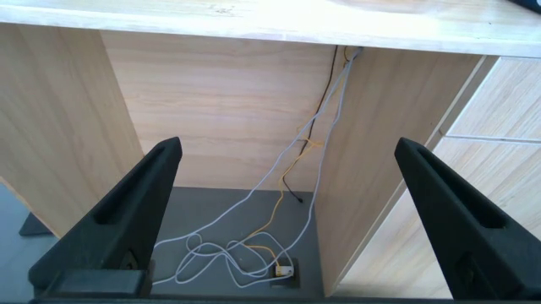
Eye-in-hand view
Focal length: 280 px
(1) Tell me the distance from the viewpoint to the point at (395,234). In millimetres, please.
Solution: 642 mm
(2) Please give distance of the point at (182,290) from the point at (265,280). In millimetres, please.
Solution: 310 mm
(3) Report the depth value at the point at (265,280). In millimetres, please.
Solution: 1071 mm
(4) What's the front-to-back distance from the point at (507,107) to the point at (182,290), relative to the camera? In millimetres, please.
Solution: 672 mm
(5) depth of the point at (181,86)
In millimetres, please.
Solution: 942 mm
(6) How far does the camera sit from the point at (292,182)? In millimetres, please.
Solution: 1279 mm
